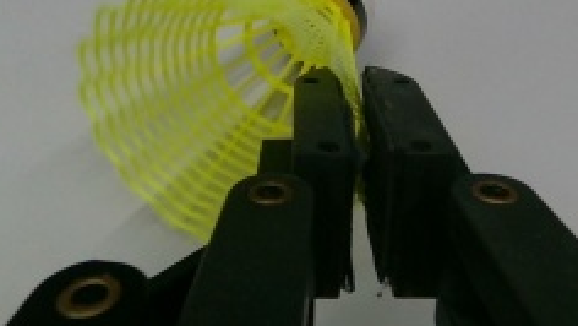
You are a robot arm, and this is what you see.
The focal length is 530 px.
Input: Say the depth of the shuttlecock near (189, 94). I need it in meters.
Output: 0.134
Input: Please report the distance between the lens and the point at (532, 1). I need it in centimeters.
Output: 16.4
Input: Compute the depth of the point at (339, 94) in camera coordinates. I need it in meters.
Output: 0.101
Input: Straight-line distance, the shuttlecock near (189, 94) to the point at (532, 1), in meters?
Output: 0.113
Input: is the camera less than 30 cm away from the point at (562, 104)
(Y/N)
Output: Y
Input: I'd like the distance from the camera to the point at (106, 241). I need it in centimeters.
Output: 13.1
